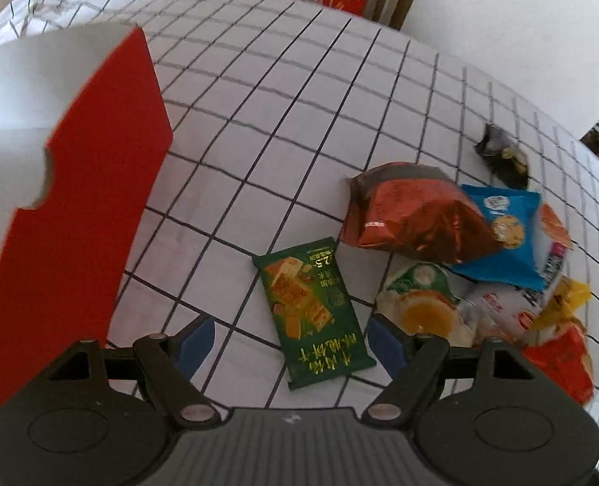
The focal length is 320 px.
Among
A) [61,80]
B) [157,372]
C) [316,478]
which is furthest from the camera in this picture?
[61,80]

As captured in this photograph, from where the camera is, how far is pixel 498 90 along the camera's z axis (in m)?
0.306

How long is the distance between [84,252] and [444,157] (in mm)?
274

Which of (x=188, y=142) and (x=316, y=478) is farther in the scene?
(x=188, y=142)

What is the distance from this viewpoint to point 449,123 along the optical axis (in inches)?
10.51

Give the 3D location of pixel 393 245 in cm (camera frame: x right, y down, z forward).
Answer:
(5.0, 0.1, 16.4)

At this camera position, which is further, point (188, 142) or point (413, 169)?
point (188, 142)

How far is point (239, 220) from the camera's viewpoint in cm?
20.8

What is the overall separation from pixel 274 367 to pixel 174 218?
11.7 centimetres

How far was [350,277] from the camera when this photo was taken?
202 millimetres

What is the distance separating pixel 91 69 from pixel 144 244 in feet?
0.428

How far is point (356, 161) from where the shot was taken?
0.236m

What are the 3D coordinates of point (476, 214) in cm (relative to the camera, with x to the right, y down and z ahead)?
(10.3, -1.6, 16.5)

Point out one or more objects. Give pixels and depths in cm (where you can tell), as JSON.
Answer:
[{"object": "blue packet", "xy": [503, 236], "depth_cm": 17.8}, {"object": "copper foil bag", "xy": [410, 214], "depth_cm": 16.1}, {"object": "clear-wrapped yellow pastry", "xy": [422, 308]}, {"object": "small black packet", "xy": [503, 156], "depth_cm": 22.3}, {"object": "red cardboard box", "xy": [74, 224], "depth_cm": 12.5}, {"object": "checked worktop", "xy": [287, 108], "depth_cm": 24.8}]

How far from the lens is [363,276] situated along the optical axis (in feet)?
0.668

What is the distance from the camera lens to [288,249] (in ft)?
0.659

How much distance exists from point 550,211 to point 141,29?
0.302 m

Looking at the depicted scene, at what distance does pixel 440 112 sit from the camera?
0.888 feet
